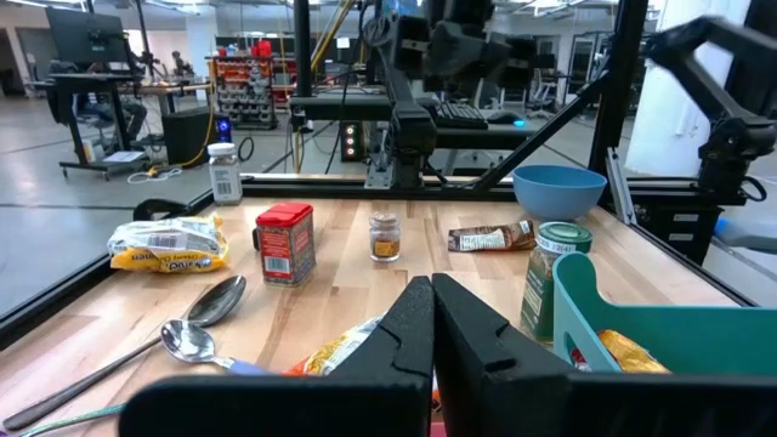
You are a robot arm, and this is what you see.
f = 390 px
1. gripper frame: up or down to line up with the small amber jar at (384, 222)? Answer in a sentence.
To aim directly at the small amber jar at (384, 222), the end effector must shift, in its own frame, down.
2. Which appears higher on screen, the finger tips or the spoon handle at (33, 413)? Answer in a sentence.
In the photo, the finger tips appear higher than the spoon handle at (33, 413).
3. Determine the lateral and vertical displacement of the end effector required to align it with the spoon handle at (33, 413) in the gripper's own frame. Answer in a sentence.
The in-plane displacement from the gripper axis to the spoon handle at (33, 413) amounts to 27.2cm to the left and 17.2cm down.
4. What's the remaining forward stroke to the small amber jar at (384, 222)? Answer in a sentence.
The approach depth from the fingertips to the small amber jar at (384, 222) is about 37.8cm.
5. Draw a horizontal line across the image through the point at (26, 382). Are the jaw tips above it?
Yes.
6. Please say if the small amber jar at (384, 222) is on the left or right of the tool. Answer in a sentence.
To grasp the small amber jar at (384, 222), the jaws have to slide left.
